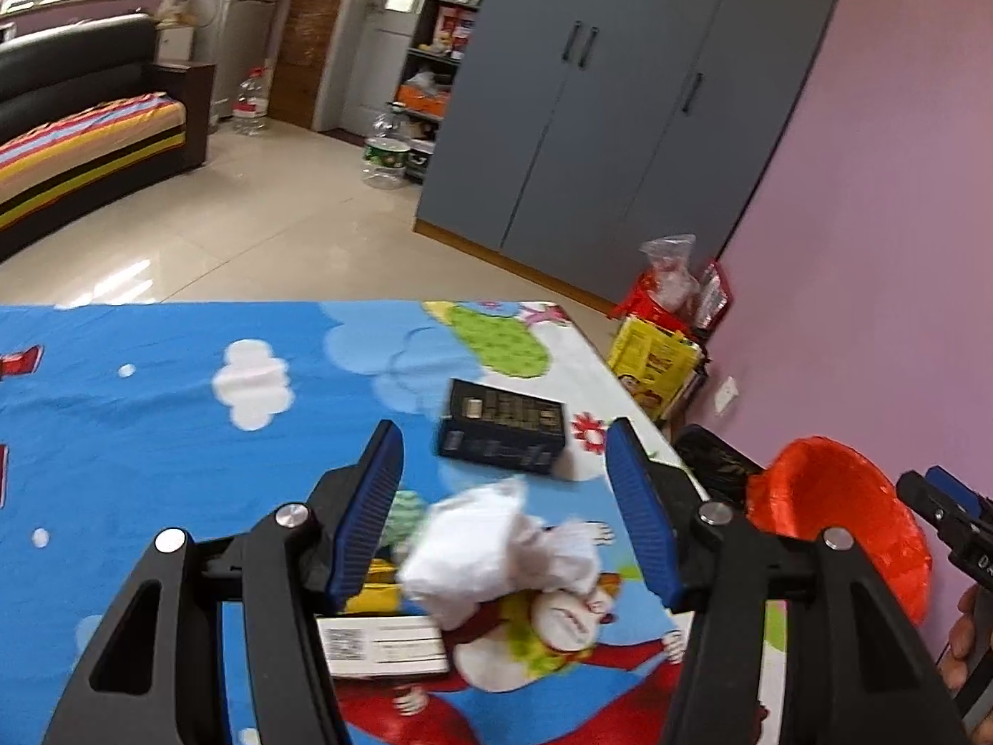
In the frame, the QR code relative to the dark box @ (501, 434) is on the left.
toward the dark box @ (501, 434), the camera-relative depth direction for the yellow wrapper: farther
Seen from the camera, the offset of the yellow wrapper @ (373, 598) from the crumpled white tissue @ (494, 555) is 5.9 centimetres left, 3.4 centimetres down and 0.7 centimetres forward.
